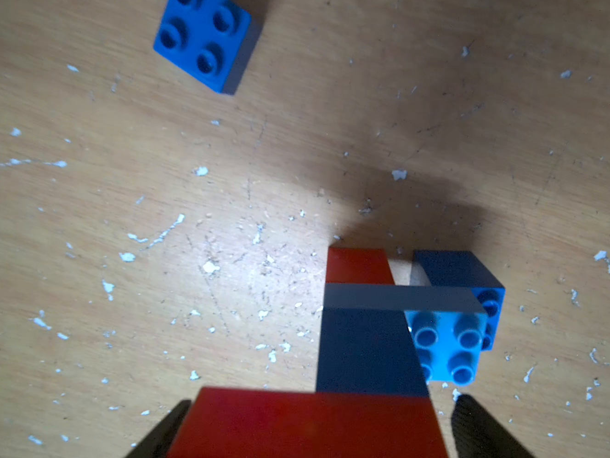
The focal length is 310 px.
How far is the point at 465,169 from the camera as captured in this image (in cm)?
15.3

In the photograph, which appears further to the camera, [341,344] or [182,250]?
[182,250]

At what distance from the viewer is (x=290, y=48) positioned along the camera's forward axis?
0.475ft

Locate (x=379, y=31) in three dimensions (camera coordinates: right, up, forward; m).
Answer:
(0.033, 0.082, 0.139)

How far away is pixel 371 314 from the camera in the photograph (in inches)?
4.45

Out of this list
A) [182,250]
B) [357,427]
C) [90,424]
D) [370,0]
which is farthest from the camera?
[90,424]

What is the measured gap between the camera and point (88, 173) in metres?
0.172

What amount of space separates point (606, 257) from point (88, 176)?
0.283 meters

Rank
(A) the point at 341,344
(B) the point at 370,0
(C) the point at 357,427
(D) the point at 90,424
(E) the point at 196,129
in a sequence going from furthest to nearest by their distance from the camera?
1. (D) the point at 90,424
2. (E) the point at 196,129
3. (B) the point at 370,0
4. (A) the point at 341,344
5. (C) the point at 357,427

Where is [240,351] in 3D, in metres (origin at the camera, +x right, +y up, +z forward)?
(-0.041, -0.074, 0.200)

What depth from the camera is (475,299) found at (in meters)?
0.123

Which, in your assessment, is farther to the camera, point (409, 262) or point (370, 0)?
point (409, 262)

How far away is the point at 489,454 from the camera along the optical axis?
0.073m

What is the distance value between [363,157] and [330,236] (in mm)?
43

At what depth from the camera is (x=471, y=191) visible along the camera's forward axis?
0.156 m

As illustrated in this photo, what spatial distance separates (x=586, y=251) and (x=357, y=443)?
0.169 meters

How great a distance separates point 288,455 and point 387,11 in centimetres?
15.7

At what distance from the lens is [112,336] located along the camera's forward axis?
0.206 meters

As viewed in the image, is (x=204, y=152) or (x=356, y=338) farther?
(x=204, y=152)

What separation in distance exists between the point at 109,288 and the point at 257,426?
6.41 inches

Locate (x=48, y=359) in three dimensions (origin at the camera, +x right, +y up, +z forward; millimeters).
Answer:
(-175, -84, 217)

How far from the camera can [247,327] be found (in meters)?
0.194

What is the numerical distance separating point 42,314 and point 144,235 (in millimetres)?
95
